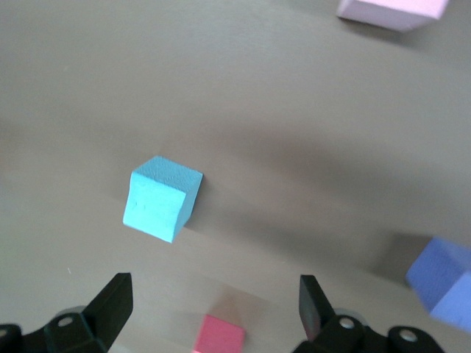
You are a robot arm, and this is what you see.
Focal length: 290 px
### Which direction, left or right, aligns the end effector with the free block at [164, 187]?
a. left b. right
a

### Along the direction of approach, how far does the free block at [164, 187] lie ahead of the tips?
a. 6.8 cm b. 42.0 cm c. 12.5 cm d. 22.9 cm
c

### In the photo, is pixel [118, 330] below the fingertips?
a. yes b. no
a

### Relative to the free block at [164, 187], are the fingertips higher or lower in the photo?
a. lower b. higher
a

